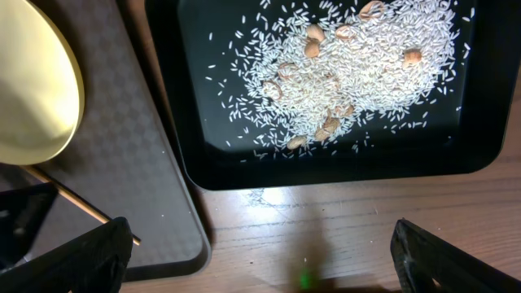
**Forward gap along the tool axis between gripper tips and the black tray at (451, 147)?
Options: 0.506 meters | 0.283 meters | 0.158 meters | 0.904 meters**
0.158 meters

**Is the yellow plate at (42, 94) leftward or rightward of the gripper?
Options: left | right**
left

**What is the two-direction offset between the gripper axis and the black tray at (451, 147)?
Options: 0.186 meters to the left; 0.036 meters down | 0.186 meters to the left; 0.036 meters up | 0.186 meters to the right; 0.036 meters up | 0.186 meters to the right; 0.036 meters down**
0.186 meters to the right; 0.036 meters down

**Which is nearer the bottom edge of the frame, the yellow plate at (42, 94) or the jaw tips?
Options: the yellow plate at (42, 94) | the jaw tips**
the jaw tips

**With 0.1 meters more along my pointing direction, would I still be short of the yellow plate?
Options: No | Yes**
Yes

